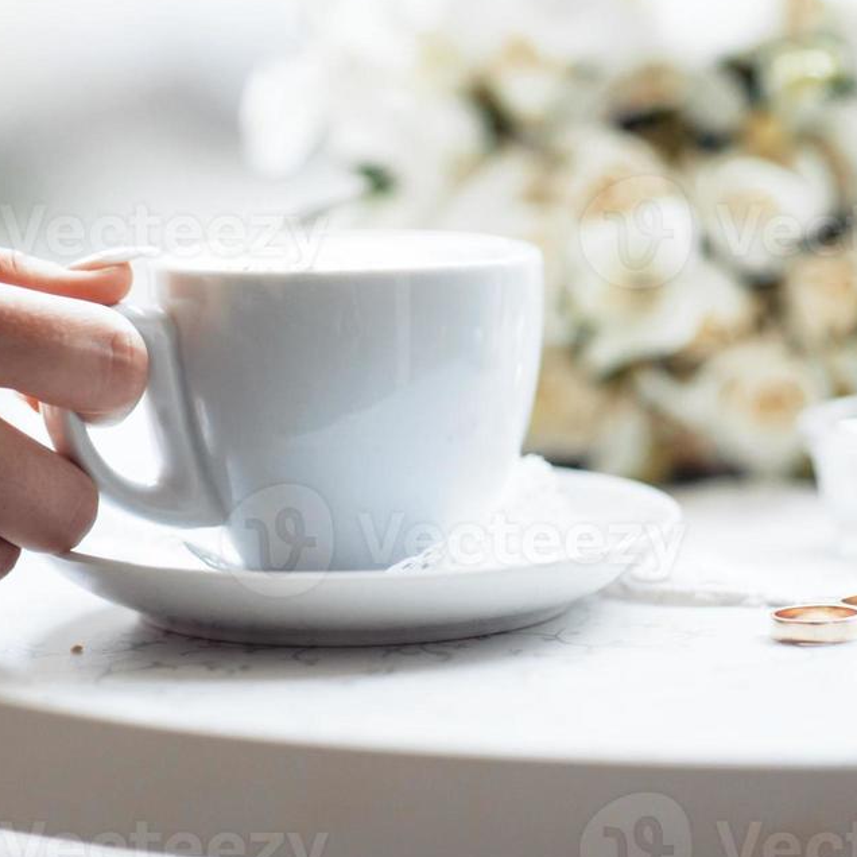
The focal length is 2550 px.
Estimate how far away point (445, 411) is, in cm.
62.9
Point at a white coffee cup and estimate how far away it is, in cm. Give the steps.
Position in the image: (333, 394)
Edges: (84, 465), (539, 334)
Apparent span = √((539 − 84)² + (465 − 334)²) = 473 px
Actual span ≈ 11.6 cm
Depth = focal length × actual span ÷ apparent span = 2550 × 11.6 ÷ 473 = 62.5 cm
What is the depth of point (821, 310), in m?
0.810
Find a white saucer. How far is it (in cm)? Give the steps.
Position in the image: (380, 597)
Edges: (72, 580), (671, 550)
Apparent span = √((671 − 72)² + (580 − 550)²) = 600 px
Actual span ≈ 14.3 cm
Depth = focal length × actual span ÷ apparent span = 2550 × 14.3 ÷ 600 = 60.8 cm
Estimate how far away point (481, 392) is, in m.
0.634
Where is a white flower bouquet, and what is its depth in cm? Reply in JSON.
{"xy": [726, 154], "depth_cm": 82.4}
